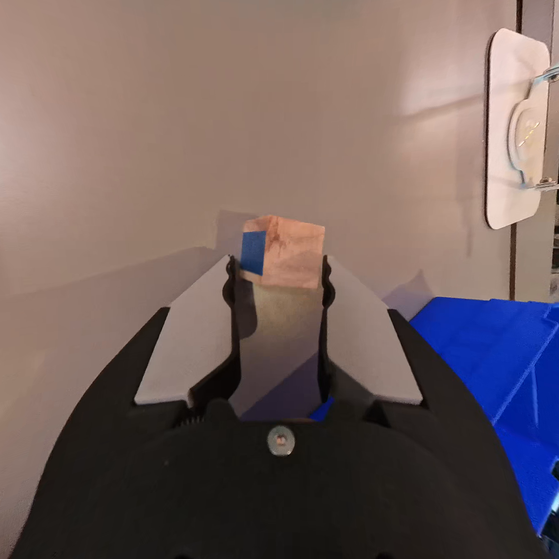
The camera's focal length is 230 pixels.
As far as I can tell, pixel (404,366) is 70mm from the camera.
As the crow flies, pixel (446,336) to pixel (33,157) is 304mm.
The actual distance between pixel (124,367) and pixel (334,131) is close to 203mm.
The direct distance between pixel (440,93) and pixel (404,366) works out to 298mm.
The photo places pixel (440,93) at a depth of 236mm.
